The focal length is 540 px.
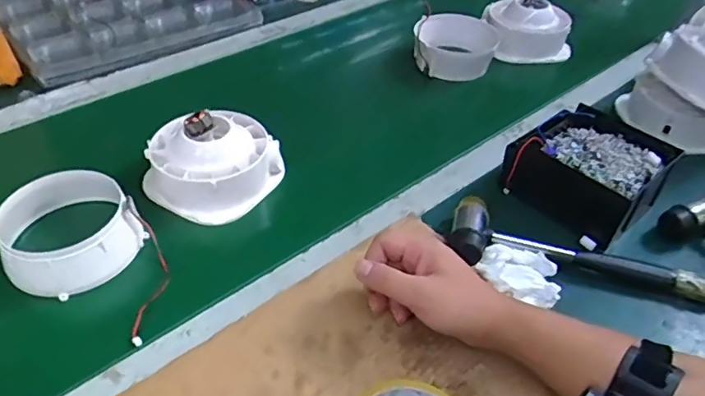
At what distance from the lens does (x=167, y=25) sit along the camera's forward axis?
853mm

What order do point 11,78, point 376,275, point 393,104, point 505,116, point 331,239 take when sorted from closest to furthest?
point 376,275, point 331,239, point 11,78, point 505,116, point 393,104

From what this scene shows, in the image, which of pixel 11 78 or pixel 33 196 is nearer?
pixel 33 196

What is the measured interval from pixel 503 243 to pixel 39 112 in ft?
2.000

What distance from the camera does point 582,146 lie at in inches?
22.56

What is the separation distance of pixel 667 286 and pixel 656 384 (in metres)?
0.174

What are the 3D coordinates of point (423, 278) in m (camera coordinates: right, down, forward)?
(0.056, 0.063, 0.419)

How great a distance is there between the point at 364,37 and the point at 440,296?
2.517 feet

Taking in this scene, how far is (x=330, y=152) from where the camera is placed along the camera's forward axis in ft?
4.495

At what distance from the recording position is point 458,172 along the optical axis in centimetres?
62.8

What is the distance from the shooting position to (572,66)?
86.8 centimetres

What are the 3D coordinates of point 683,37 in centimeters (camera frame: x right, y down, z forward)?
(40.6, -19.7, 65.8)

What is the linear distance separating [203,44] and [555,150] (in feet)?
1.873

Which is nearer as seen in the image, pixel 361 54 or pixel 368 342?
pixel 368 342

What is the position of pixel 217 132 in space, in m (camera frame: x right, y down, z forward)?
(-0.153, -0.074, 0.605)

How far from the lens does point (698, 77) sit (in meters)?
0.620

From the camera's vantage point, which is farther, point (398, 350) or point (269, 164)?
point (269, 164)

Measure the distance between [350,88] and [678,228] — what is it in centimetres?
79.6

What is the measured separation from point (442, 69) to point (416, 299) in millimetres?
481

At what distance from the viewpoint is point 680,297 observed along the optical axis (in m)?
0.504

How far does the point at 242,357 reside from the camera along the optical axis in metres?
0.438

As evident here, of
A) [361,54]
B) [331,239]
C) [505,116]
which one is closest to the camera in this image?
[331,239]

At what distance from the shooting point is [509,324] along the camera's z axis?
40.6 centimetres
